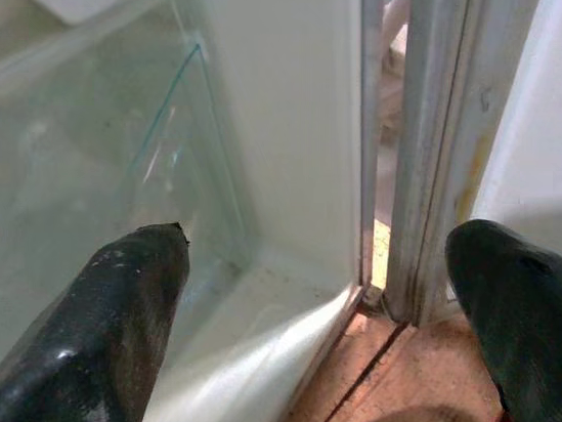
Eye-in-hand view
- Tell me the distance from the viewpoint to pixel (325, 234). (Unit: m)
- Its depth is about 0.297 metres.
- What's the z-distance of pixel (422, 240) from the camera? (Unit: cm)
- Roughly 25.8 centimetres.
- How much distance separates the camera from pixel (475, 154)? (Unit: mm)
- Roughly 199 millimetres from the viewpoint.
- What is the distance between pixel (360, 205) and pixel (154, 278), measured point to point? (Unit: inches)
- About 7.8 inches apart.
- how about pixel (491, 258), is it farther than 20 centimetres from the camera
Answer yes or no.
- No
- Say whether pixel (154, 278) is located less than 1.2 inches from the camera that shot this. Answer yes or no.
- No
